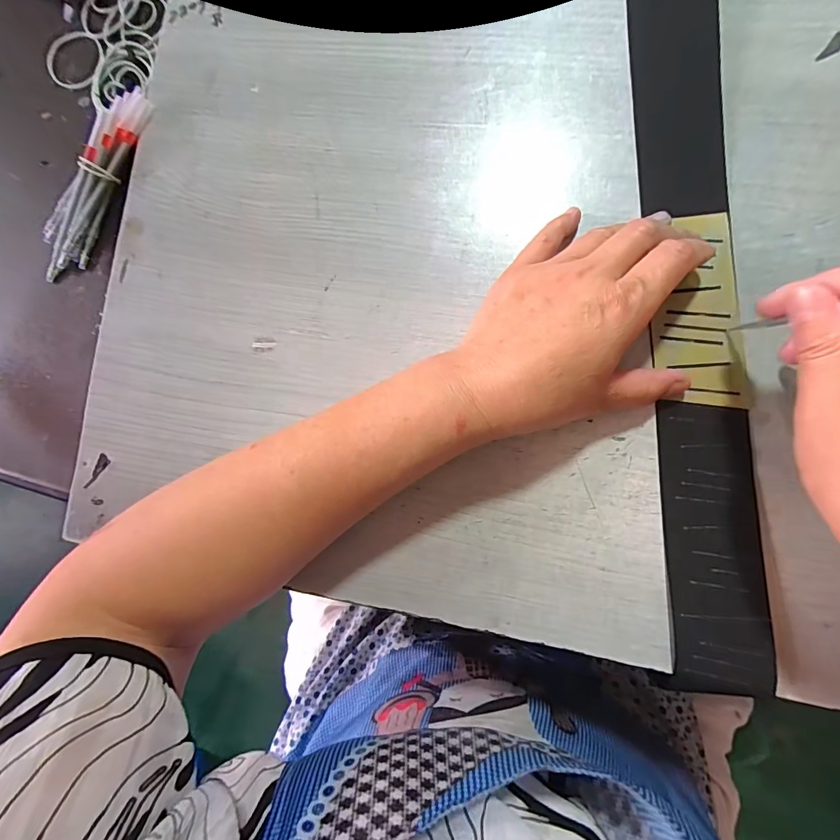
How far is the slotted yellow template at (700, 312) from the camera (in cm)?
25.3
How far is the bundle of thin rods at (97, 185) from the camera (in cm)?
29.5
